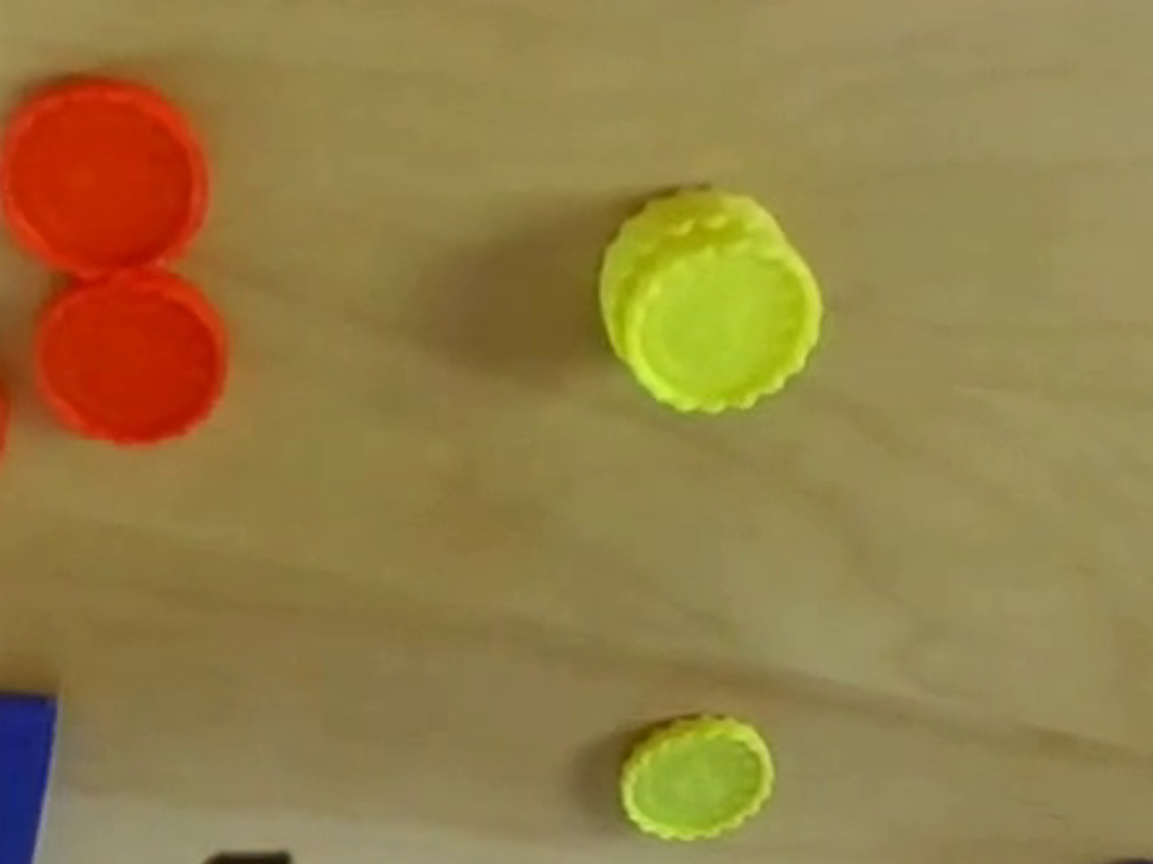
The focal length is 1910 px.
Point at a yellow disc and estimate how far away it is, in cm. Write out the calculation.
Position in the image: (696, 769)
Edges: (623, 778), (771, 778)
Size in the image = 771 - 623 = 148 px
Physical size: about 3.2 cm
Depth = focal length * physical size / size in the image = 1910 * 3.2 / 148 = 41.3 cm
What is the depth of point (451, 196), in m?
0.306
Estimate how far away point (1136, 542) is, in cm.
37.5
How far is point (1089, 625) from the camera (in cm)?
38.9
